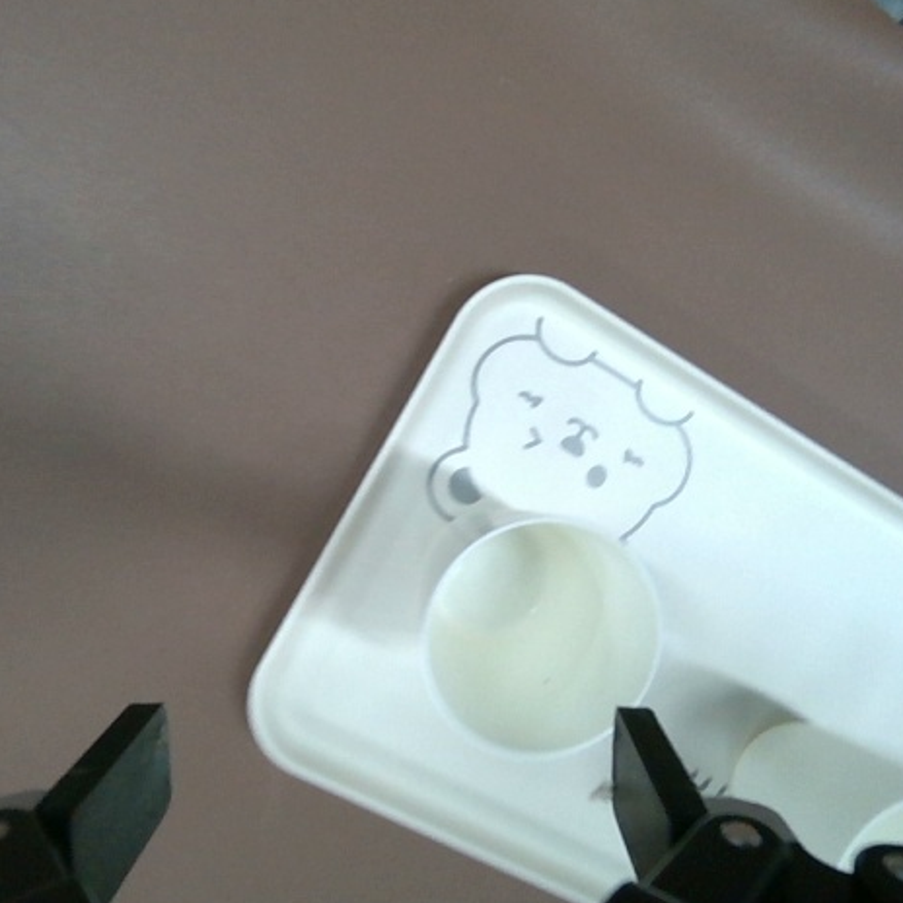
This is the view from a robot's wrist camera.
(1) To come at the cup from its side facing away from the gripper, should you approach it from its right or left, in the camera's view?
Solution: Right.
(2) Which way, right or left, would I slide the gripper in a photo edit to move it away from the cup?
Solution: Left.
